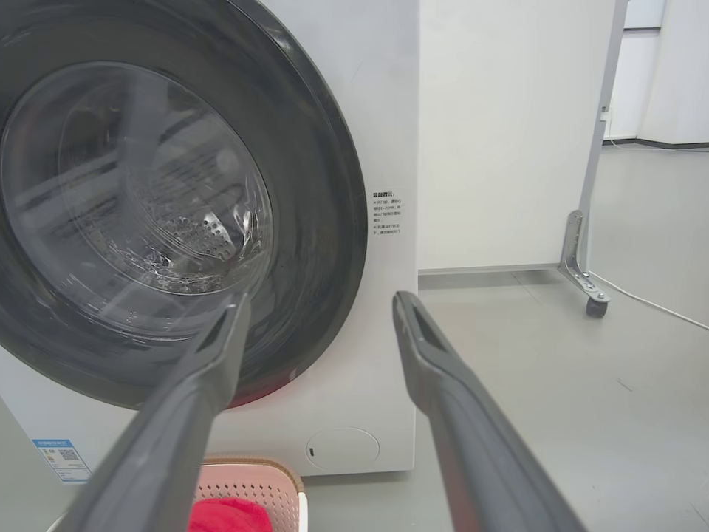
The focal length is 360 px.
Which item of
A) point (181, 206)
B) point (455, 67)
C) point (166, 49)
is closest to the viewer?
point (166, 49)

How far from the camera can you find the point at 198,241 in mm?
455

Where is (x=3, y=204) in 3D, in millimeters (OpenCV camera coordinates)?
(-393, -71, 379)

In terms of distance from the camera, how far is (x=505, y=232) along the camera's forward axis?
3.534 feet

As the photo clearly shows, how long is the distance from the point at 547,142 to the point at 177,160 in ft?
3.031

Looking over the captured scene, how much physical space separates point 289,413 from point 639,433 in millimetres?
629

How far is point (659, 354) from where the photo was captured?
83.1 cm

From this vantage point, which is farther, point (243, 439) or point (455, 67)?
point (455, 67)

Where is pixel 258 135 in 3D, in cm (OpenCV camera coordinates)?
(-9.3, -12.7, 35.9)

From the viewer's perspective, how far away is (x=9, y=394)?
0.479 metres

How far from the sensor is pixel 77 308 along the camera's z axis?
1.438 feet

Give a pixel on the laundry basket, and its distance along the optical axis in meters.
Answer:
(249,480), 0.497 meters

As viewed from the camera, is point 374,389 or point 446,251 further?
point 446,251

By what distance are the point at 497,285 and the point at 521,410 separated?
56.7 cm

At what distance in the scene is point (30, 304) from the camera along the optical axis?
41.4 centimetres

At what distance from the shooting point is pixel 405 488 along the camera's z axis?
1.911 ft

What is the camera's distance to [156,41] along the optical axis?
32.0cm

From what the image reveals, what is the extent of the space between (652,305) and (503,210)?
483 mm
